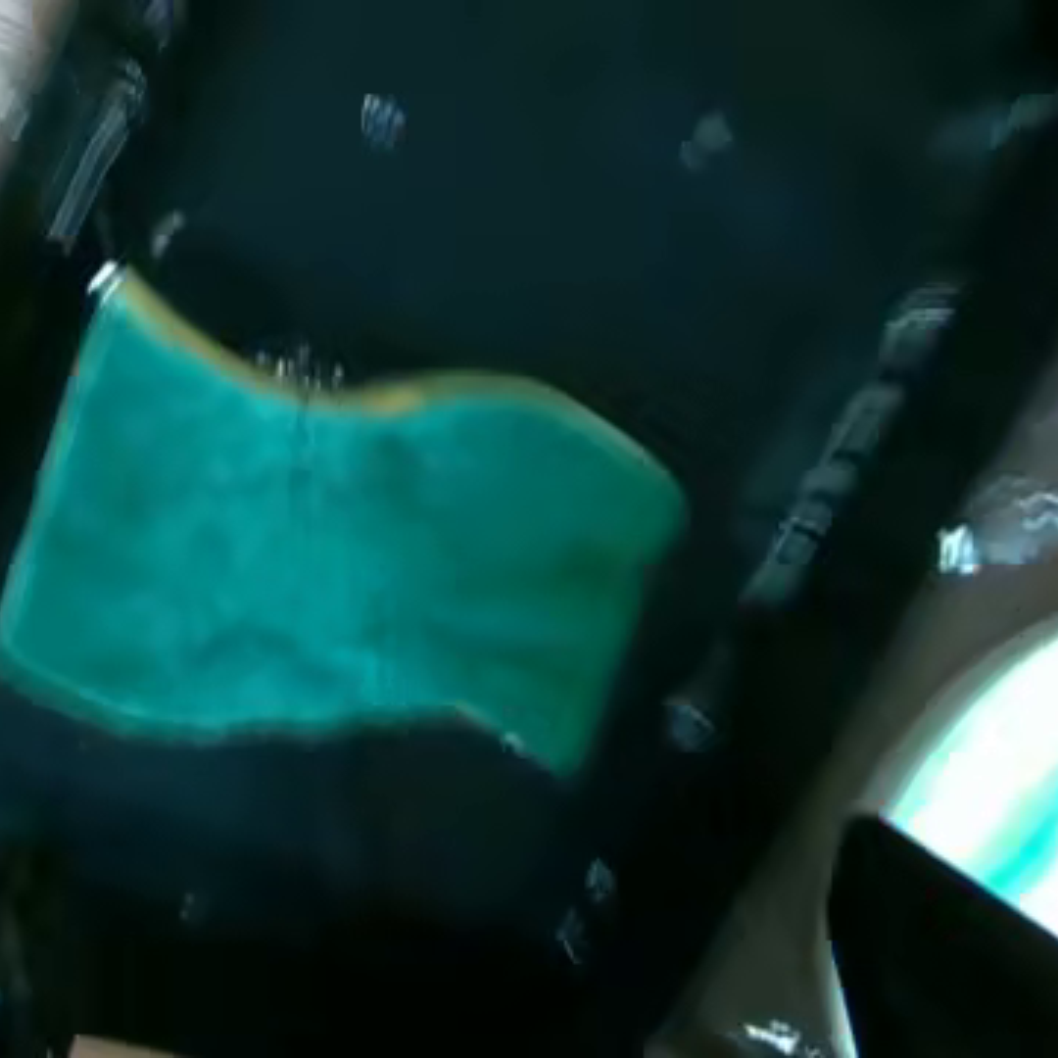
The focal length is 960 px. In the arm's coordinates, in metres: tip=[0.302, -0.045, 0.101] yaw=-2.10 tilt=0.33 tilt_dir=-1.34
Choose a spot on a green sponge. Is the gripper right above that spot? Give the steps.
Green sponge: pixel (321, 562)
Where the gripper would land: (347, 621)
Error right in the picture ≈ -0.004 m
Error up in the picture ≈ 0.011 m
Picture right, in the arm's axes = (cos(yaw), sin(yaw)) = (cos(-2.10), sin(-2.10)) = (-0.505, -0.863)
Picture up, in the arm's axes = (-sin(yaw), cos(yaw)) = (0.863, -0.505)
Move = error right × picture right + error up × picture up = -0.004 × (-0.505, -0.863) + 0.011 × (0.863, -0.505) = (0.012, -0.002) m
New position = tip + move = (0.302, -0.045) + (0.012, -0.002) = (0.314, -0.047) m
Length of the move = √(0.012² + (-0.002)²) = 0.012 m
Lined up (within 0.02 m)? 0.012 < 0.02, so yes
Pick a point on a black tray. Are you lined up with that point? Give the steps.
Black tray: pixel (348, 894)
Where the gripper would land: (347, 621)
Error right in the picture ≈ 0.003 m
Error up in the picture ≈ -0.079 m
Picture right, in the arm's axes = (cos(yaw), sin(yaw)) = (cos(-2.10), sin(-2.10)) = (-0.505, -0.863)
Picture up, in the arm's axes = (-sin(yaw), cos(yaw)) = (0.863, -0.505)
Move = error right × picture right + error up × picture up = 0.003 × (-0.505, -0.863) + (-0.079) × (0.863, -0.505) = (-0.070, 0.037) m
New position = tip + move = (0.302, -0.045) + (-0.070, 0.037) = (0.232, -0.008) m
Length of the move = √((-0.070)² + 0.037²) = 0.079 m
Lined up (within 0.02 m)? 0.079 ≥ 0.02, so no
